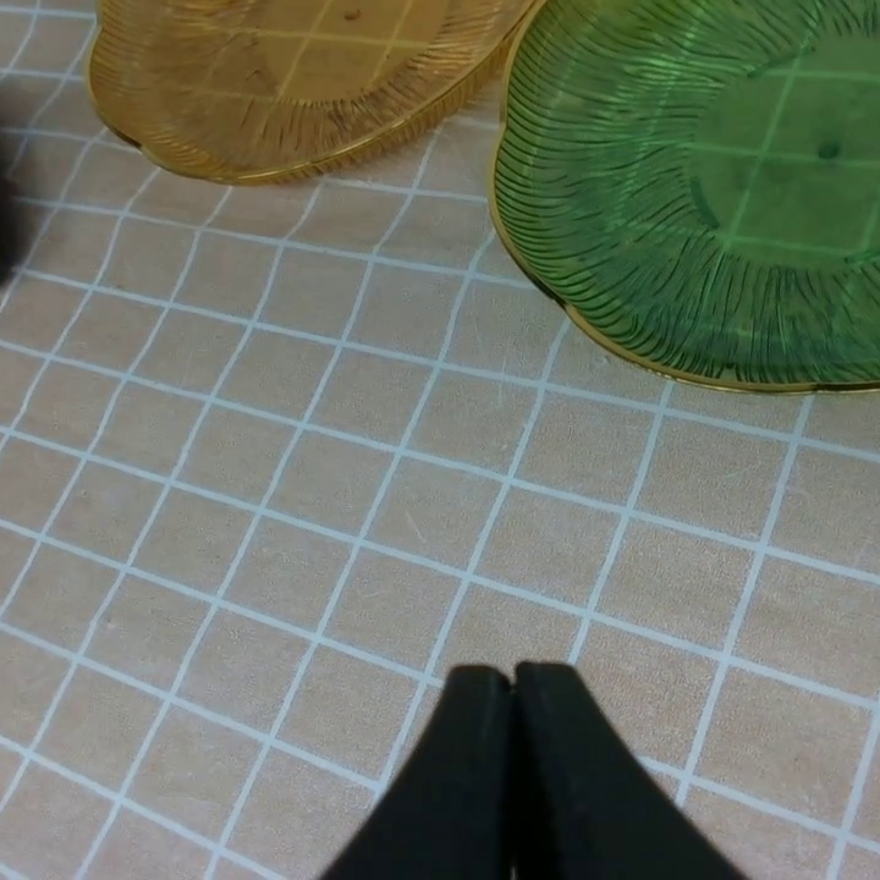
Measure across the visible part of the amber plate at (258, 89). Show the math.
Real size: about 18.8 cm
Opposite edges: (89, 91), (476, 91)
Size in pixels = 476 - 89 = 387 px
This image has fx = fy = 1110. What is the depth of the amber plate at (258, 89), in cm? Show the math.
Distance = focal length * real size / size in pixels = 1110 * 18.8 / 387 = 53.9 cm
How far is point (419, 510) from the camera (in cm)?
41.6
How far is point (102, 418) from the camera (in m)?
0.489
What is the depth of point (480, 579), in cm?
39.6
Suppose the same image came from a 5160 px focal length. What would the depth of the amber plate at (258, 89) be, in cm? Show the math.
Distance = focal length * real size / size in pixels = 5160 * 18.8 / 387 = 250.7 cm
